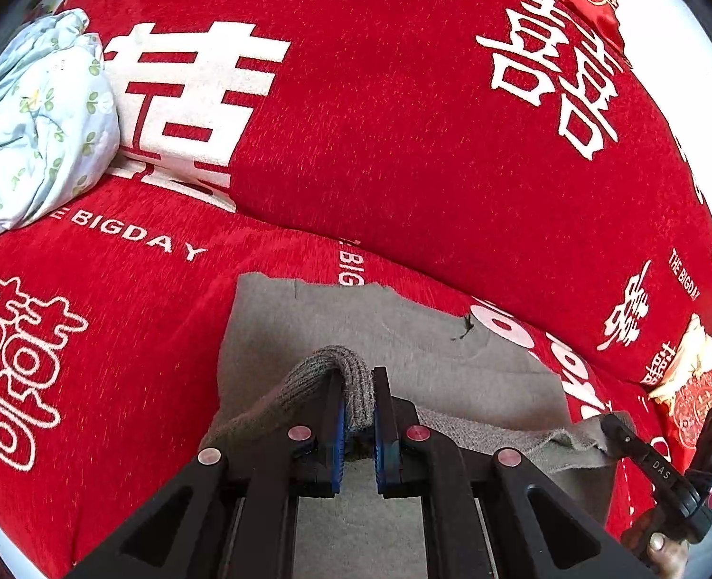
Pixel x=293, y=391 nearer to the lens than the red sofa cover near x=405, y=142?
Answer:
Yes
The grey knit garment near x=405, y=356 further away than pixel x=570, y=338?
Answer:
No
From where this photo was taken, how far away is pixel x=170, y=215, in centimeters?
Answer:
It's roughly 32.2 cm from the lens.
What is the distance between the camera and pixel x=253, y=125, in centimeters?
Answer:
I'd estimate 31.1 cm.
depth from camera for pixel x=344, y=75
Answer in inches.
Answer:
I'd say 11.3 in.
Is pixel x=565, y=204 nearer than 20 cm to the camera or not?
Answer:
No
